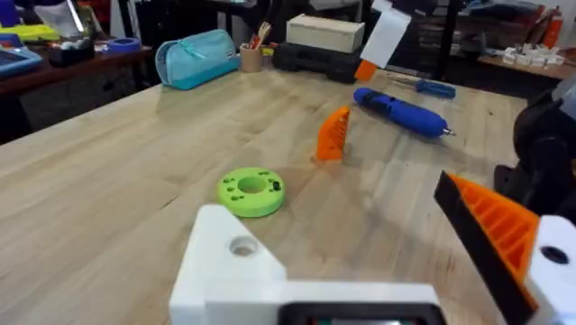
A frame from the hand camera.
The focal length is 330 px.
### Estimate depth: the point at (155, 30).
It's 2.024 meters away.

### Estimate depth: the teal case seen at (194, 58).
It's 0.735 meters away.

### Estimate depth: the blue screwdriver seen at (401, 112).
It's 0.621 meters away.

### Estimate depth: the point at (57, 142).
It's 0.531 meters away.

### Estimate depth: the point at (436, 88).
It's 0.785 meters away.

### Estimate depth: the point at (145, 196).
It's 0.433 meters away.

